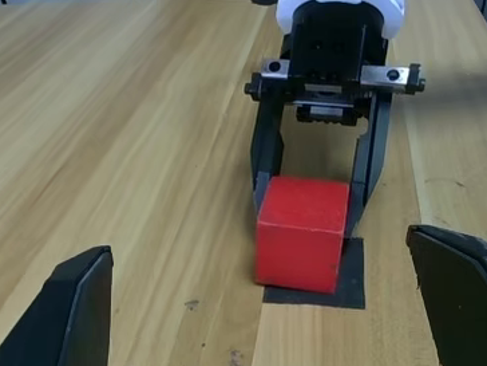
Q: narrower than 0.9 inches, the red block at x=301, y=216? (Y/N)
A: N
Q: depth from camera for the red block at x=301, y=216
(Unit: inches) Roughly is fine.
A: 10 inches
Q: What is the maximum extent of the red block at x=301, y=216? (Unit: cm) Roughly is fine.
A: 5 centimeters
